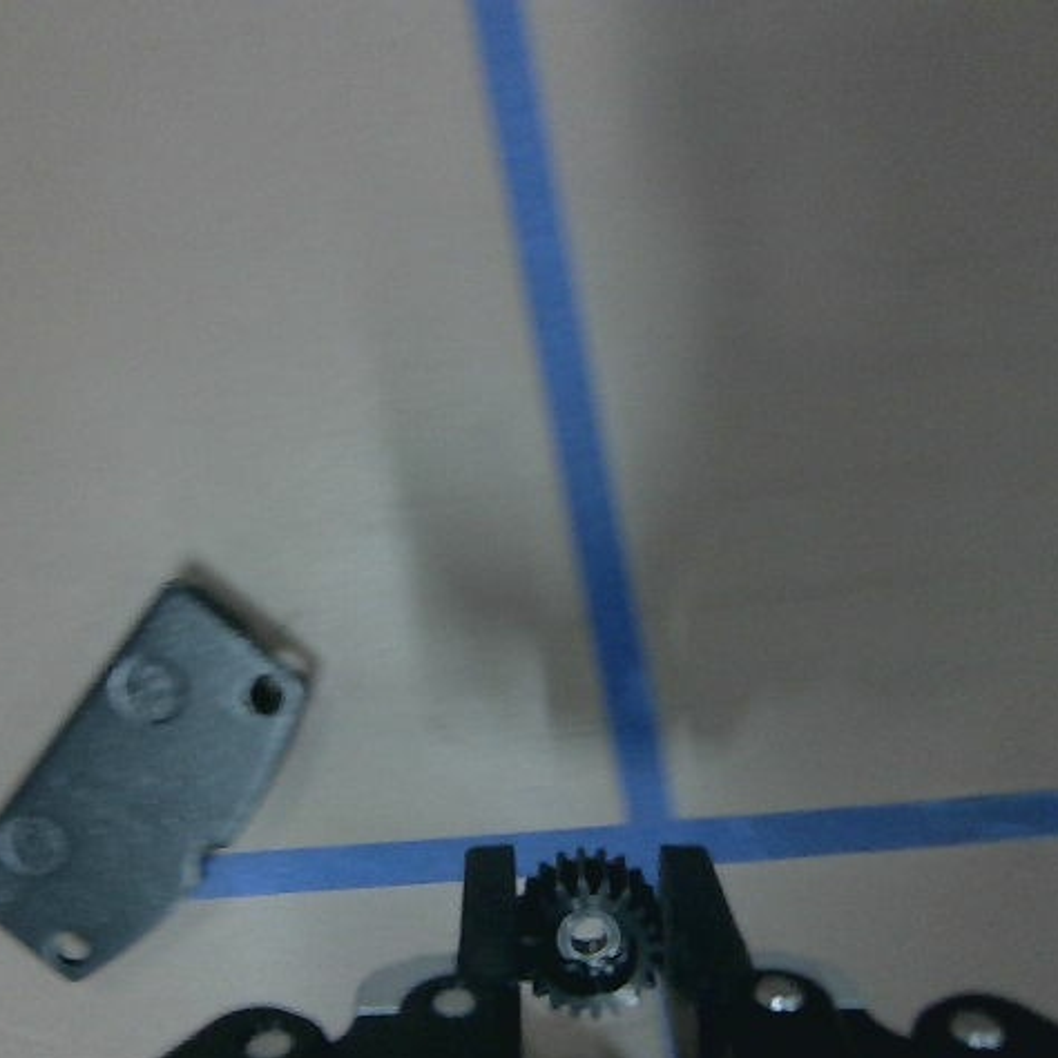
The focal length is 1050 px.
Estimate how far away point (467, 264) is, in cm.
20.1
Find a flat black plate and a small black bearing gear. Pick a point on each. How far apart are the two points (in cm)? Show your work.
Flat black plate: at (132, 773), depth ≈ 21.8 cm
Small black bearing gear: at (572, 940), depth ≈ 15.1 cm
Difference across the image ≈ 8.9 cm
Depth difference = 21.8 - 15.1 = 6.7 cm
Distance = sqrt(difference across the image^2 + depth difference^2) = sqrt(8.9^2 + 6.7^2) = 11.1 cm
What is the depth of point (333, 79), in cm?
19.7
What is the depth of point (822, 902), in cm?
21.9
